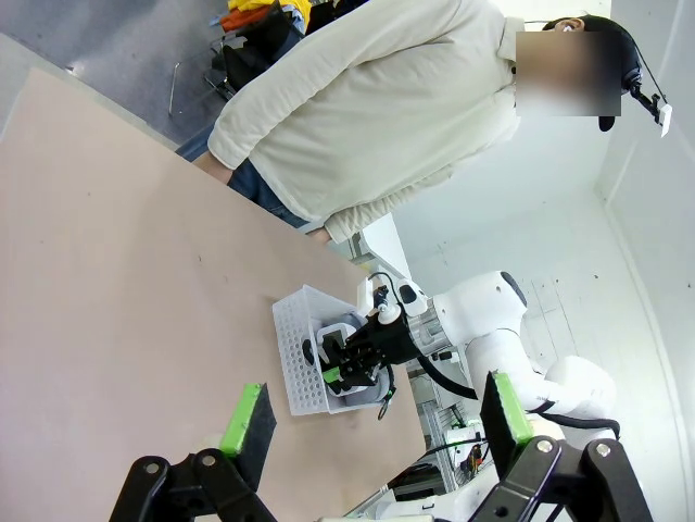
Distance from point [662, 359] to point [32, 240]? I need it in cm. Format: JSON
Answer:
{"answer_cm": 402.2}
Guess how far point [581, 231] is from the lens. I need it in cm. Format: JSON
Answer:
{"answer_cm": 348.6}
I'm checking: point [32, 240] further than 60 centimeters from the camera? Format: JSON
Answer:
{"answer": false}
